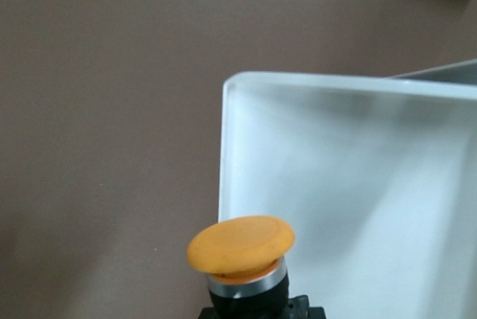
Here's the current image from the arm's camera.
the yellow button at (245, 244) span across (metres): 0.039
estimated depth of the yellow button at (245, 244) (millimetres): 138
